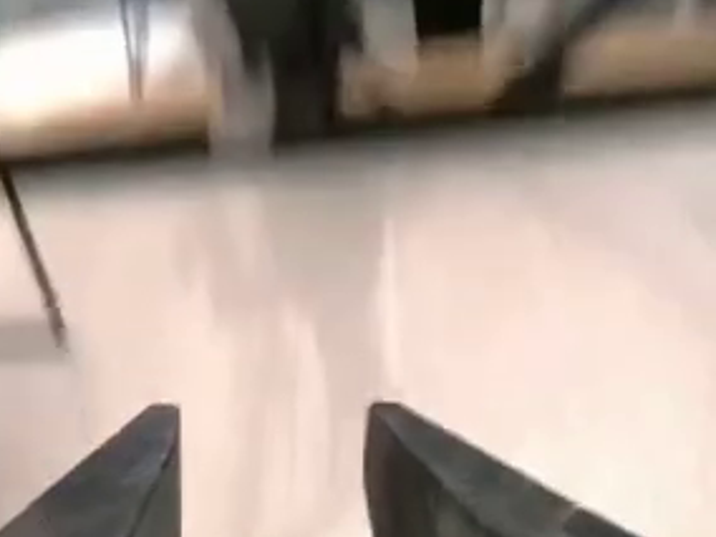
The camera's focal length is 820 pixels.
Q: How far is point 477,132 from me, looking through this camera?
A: 70 cm from the camera.
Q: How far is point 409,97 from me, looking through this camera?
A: 74 cm from the camera.
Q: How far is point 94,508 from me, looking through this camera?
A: 7 cm from the camera.
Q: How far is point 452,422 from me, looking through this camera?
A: 44 cm from the camera.
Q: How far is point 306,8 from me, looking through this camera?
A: 63 cm from the camera.
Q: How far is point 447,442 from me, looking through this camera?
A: 9 cm from the camera.
